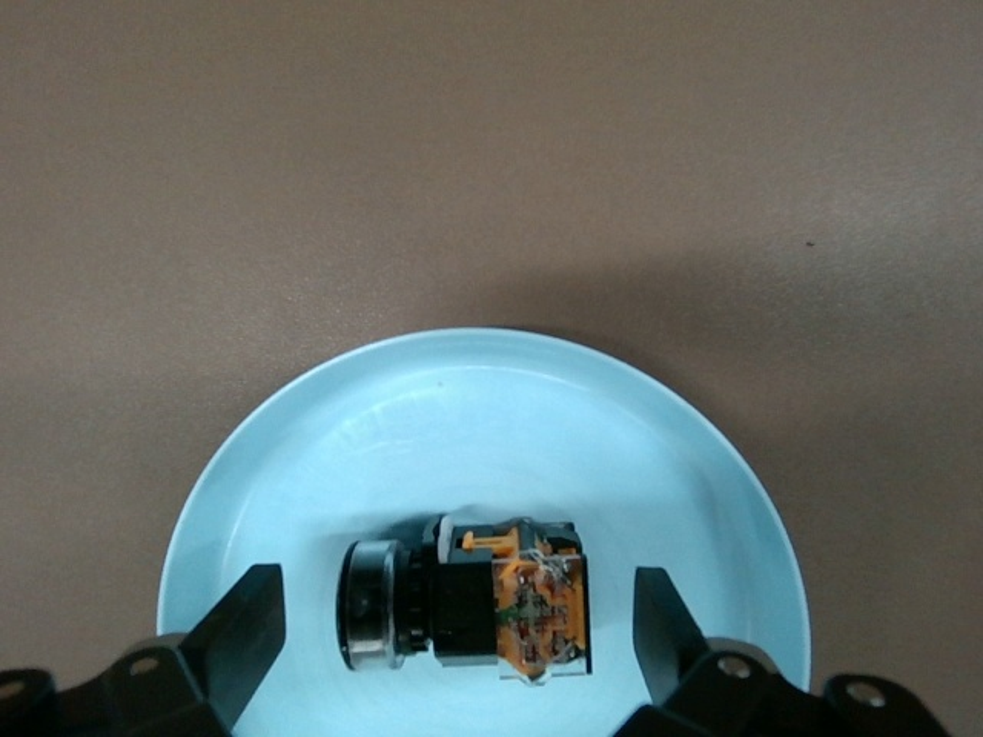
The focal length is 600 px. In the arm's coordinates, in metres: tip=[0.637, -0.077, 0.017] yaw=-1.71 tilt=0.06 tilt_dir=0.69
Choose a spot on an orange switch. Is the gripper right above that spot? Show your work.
Orange switch: at (469, 616)
Spot straight below the gripper: (459, 600)
Gap right in the picture ≈ 0.004 m
Gap up in the picture ≈ 0.000 m
Picture right, in the arm's axes = (cos(yaw), sin(yaw)) = (cos(-1.71), sin(-1.71)) = (-0.139, -0.990)
Picture up, in the arm's axes = (-sin(yaw), cos(yaw)) = (0.990, -0.139)
Move = gap right * picture right + gap up * picture up = 0.004 * (-0.139, -0.990) + 0.000 * (0.990, -0.139) = (-0.001, -0.004) m
Target = tip + move = (0.637, -0.077) + (-0.001, -0.004) = (0.636, -0.081) m
Distance to move = sqrt((-0.001)^2 + (-0.004)^2) = 0.004 m
Lined up (within 0.02 m)? 0.004 < 0.02, so yes
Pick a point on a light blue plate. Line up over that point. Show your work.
Light blue plate: at (463, 376)
Spot straight below the gripper: (459, 600)
Gap right in the picture ≈ 0.002 m
Gap up in the picture ≈ 0.061 m
Picture right, in the arm's axes = (cos(yaw), sin(yaw)) = (cos(-1.71), sin(-1.71)) = (-0.139, -0.990)
Picture up, in the arm's axes = (-sin(yaw), cos(yaw)) = (0.990, -0.139)
Move = gap right * picture right + gap up * picture up = 0.002 * (-0.139, -0.990) + 0.061 * (0.990, -0.139) = (0.060, -0.010) m
Target = tip + move = (0.637, -0.077) + (0.060, -0.010) = (0.697, -0.087) m
Distance to move = sqrt(0.060^2 + (-0.010)^2) = 0.061 m
Lined up before the move (within 0.02 m)? 0.061 >= 0.02, so no
